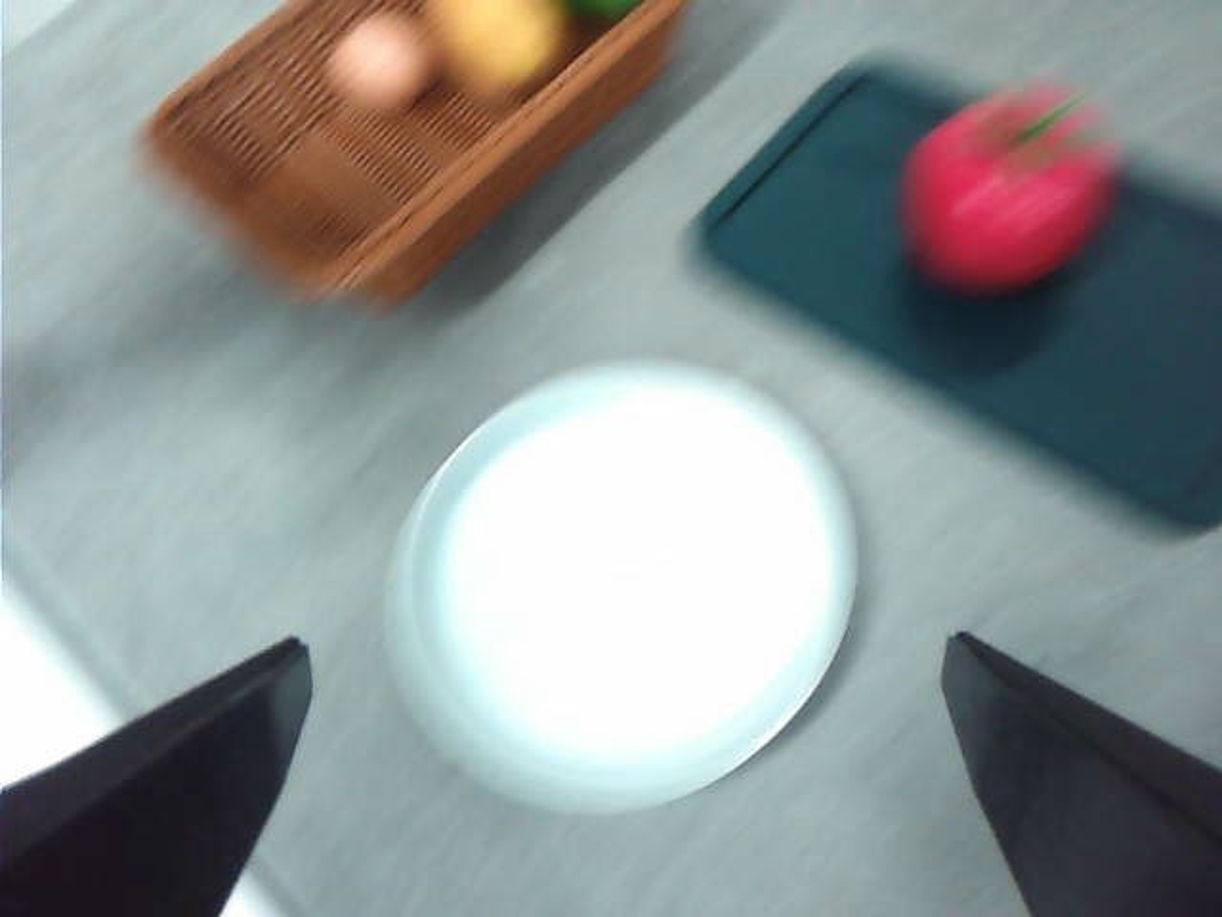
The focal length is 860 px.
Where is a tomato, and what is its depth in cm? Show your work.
Location: (1012, 180)
Opposite edges: (964, 110), (1050, 272)
Size in pixels = √((1050 − 964)² + (272 − 110)²) = 183 px
Actual size ≈ 7.6 cm
Depth = focal length × actual size ÷ size in pixels = 860 × 7.6 ÷ 183 = 35.7 cm
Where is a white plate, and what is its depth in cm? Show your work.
Location: (625, 564)
Opposite edges: (459, 763), (782, 411)
Size in pixels = √((782 − 459)² + (763 − 411)²) = 478 px
Actual size ≈ 19.8 cm
Depth = focal length × actual size ÷ size in pixels = 860 × 19.8 ÷ 478 = 35.6 cm
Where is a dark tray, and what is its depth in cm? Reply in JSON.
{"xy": [1096, 363], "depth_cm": 36.7}
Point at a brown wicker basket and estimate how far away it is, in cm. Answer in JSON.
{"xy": [350, 199], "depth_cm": 48.7}
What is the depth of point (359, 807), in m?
0.347
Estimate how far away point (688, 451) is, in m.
0.384
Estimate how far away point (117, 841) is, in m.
0.084
